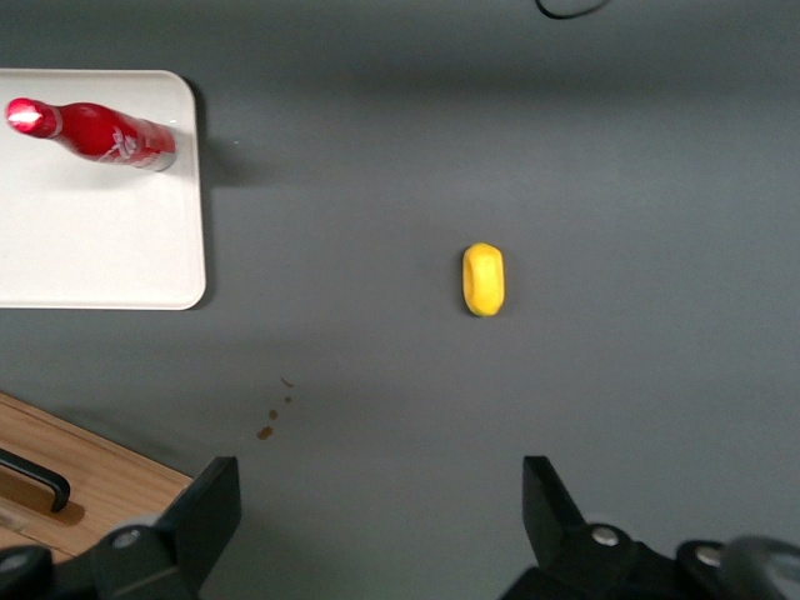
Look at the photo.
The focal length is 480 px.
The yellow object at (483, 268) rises 4.4 cm from the tabletop.
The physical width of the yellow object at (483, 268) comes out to 4.2 cm.
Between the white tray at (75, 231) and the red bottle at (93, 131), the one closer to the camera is the red bottle.
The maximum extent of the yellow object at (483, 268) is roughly 8.0 cm.
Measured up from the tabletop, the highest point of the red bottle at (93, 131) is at 17.6 cm.
